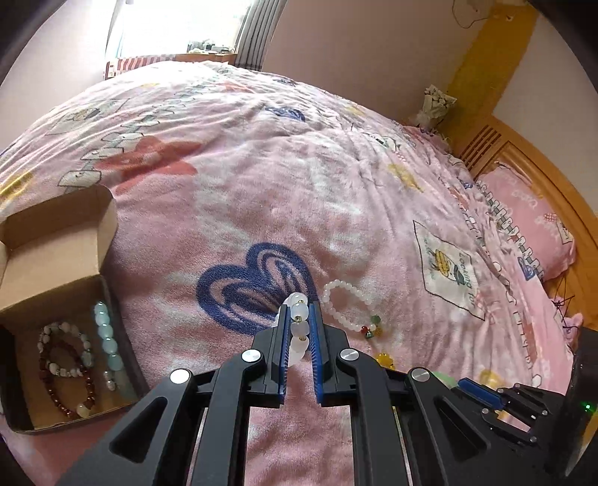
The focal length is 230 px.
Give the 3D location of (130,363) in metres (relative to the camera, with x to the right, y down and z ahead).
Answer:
(-0.120, 0.076, 0.120)

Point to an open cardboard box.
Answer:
(56,262)

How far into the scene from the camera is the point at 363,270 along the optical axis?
277 mm

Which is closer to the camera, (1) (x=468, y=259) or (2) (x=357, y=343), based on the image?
(2) (x=357, y=343)

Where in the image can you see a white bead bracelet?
(299, 329)

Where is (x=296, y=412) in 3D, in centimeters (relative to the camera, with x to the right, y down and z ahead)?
(-0.1, 13.0, 16.1)

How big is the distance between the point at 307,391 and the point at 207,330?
100 mm

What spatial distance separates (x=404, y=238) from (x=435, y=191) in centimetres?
37.2

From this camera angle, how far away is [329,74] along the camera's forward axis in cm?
133.8

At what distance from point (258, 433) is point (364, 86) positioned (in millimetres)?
1997

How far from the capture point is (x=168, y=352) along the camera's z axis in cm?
15.3

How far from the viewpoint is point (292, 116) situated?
1.827ft

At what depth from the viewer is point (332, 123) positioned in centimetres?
63.4

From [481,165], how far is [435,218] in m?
1.12

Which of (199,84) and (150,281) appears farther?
(199,84)

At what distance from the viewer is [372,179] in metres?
0.46

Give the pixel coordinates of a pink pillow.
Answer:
(531, 224)

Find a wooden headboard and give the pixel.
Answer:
(531, 168)

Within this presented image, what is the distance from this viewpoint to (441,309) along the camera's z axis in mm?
281

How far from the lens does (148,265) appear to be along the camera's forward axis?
183 mm

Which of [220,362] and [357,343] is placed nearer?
[220,362]
